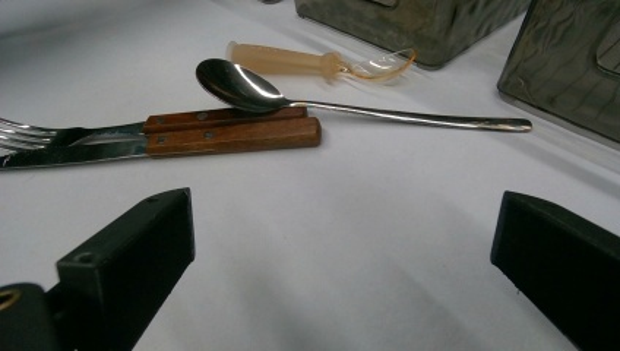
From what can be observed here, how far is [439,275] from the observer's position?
122 mm

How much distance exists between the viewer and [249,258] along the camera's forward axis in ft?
0.446

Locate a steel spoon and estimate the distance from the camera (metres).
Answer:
[250, 88], 0.177 metres

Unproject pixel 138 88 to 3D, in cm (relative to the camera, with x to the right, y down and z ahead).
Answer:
(-12.7, -6.4, 23.4)

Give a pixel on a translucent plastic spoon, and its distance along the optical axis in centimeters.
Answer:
[293,60], 21.5 centimeters

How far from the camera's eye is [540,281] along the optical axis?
2.79 inches

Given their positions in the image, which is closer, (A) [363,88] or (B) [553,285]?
(B) [553,285]

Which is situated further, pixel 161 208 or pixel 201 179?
pixel 201 179

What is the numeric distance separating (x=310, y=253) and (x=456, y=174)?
0.080 m

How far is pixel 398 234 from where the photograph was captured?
13.6cm

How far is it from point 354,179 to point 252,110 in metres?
0.069

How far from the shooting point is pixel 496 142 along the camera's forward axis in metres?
0.163

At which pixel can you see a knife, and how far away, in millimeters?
(65, 151), 186 millimeters

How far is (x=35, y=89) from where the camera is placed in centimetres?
25.0

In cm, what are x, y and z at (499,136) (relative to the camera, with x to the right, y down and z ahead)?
(9.9, -2.0, 16.5)

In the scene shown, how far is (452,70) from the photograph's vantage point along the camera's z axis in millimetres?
206

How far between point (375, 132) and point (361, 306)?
9.5cm

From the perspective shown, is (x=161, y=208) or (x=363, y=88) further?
(x=363, y=88)

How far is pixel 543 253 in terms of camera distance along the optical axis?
7.0 centimetres
